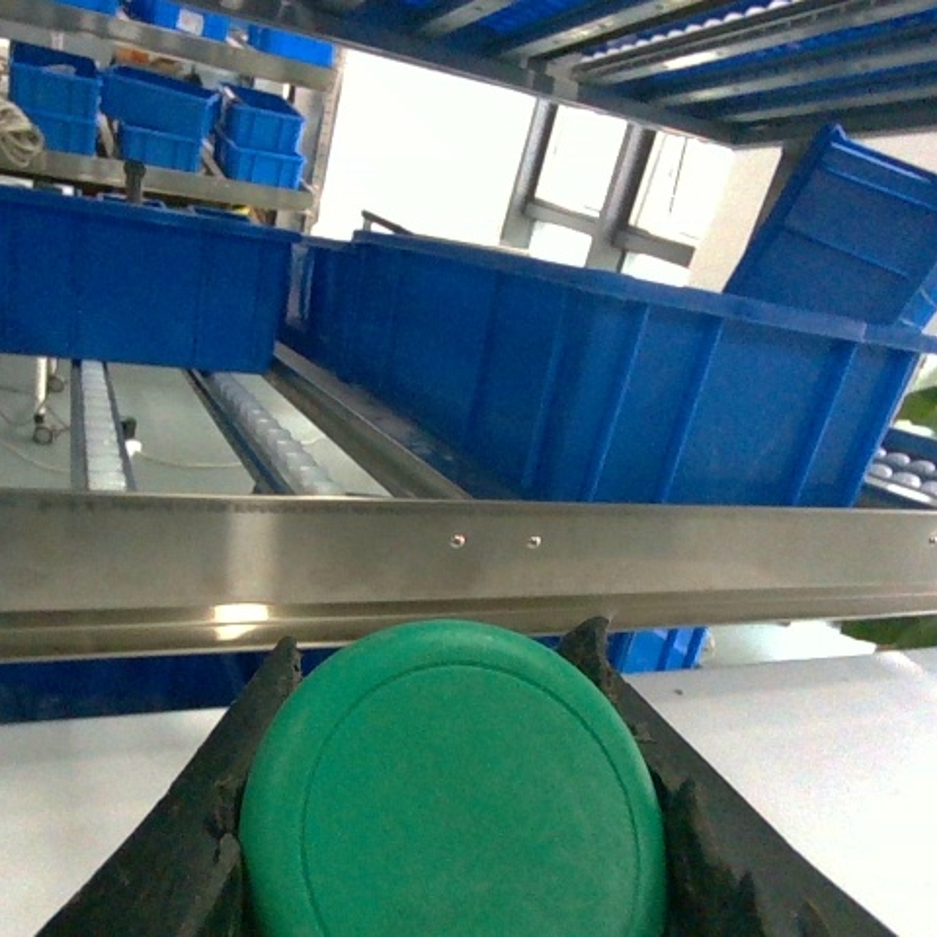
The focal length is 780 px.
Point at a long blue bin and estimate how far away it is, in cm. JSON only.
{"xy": [196, 301], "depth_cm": 82.8}
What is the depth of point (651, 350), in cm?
49.3
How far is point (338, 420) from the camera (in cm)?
73.0
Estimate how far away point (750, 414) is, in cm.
54.3
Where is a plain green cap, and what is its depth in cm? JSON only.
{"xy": [448, 785], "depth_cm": 6.7}
